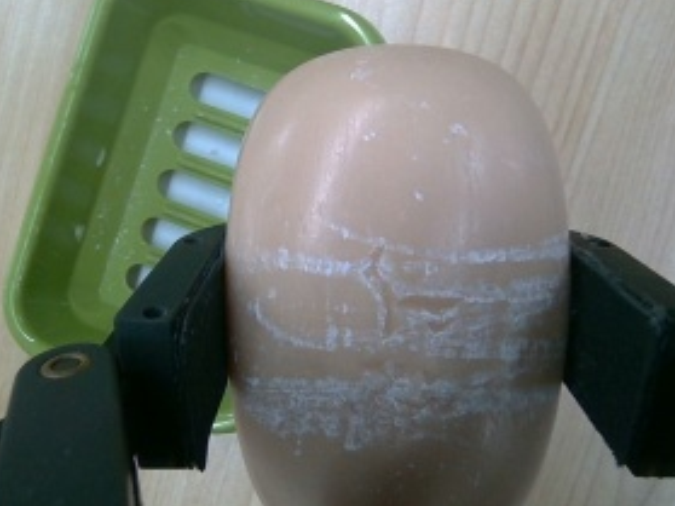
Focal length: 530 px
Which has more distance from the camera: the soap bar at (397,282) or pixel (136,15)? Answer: Pixel (136,15) is the more distant one.
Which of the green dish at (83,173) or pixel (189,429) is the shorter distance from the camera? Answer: Looks like pixel (189,429).
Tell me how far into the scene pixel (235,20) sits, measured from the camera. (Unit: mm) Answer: Approximately 157 millimetres.
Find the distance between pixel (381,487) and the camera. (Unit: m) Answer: Roughly 0.071 metres.
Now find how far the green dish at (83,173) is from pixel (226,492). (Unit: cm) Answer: ~12.2 centimetres
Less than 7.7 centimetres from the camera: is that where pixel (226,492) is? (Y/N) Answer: N
